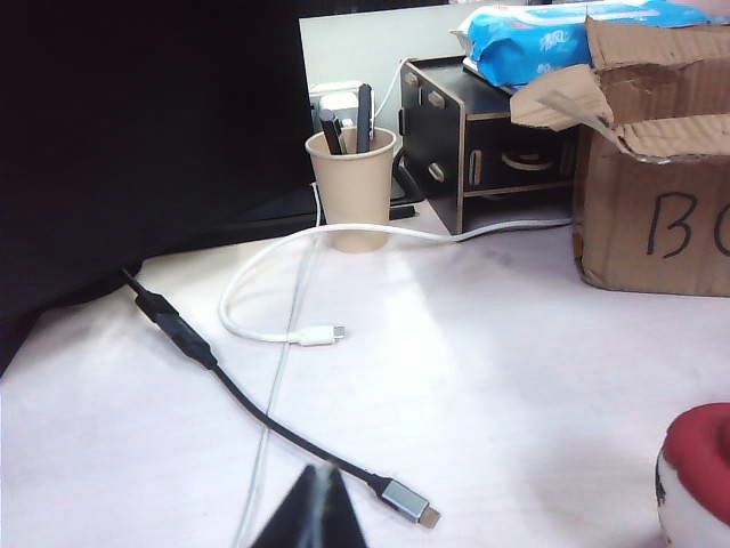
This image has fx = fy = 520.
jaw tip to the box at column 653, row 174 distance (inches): 12.8
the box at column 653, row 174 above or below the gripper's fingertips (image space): above
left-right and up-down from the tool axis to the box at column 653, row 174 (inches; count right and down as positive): (7.4, 1.1)
